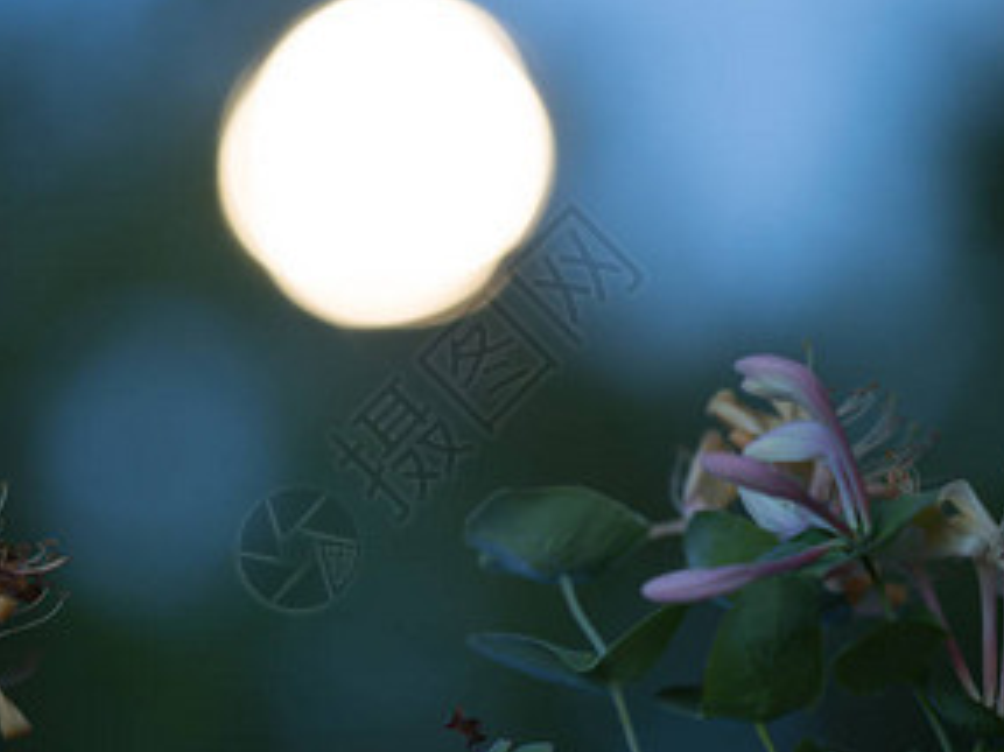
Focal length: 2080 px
1. Where along the depth axis is the pink honeysuckle flower at x=729, y=575, counting from the camera (mm)? Digits only.
408
2. Along the camera's optical axis, how much farther is pixel x=498, y=708 than pixel x=771, y=638 (mm)? Digits only.
206
3. How far does the camera sit from pixel x=355, y=680 (mm)? Digits only.
610
4. Where along the depth axis is pixel x=47, y=452, counting from the camera (mm)? Digits only.
620
